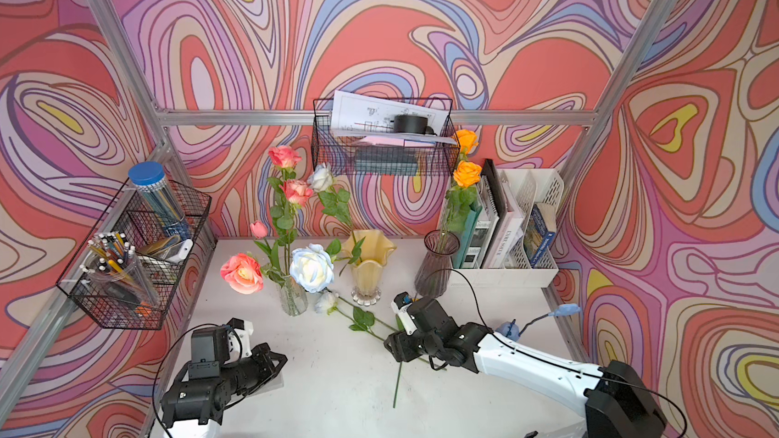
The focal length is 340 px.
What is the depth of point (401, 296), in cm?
77.2
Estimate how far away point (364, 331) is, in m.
0.983
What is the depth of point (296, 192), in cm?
79.5
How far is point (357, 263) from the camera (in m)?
0.853
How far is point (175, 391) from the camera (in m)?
0.498
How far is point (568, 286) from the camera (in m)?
1.077
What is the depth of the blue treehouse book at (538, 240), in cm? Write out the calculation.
True size ~ 16.1 cm
Edge pixels: (530, 265), (545, 215)
Apparent size = sqrt((545 - 530)**2 + (265 - 215)**2) = 52 px
Distance from the camera = focal length * true size / apparent size = 340 * 16.1 / 52 = 105.3 cm
